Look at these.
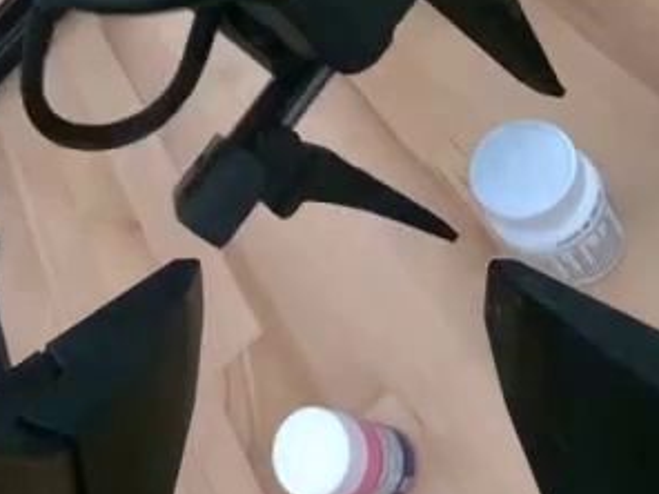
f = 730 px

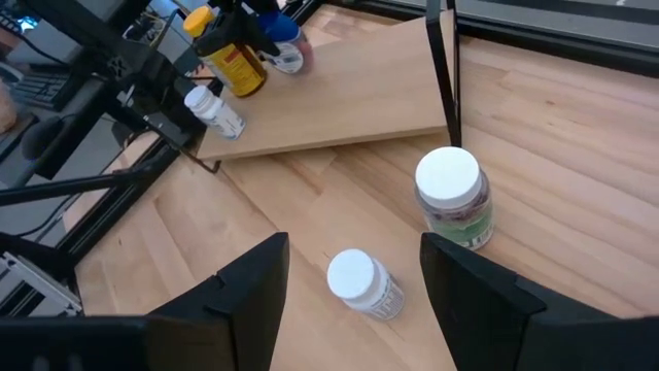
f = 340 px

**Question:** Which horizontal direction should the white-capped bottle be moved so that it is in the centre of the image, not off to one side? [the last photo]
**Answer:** Right.

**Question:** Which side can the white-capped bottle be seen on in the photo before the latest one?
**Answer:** Right.

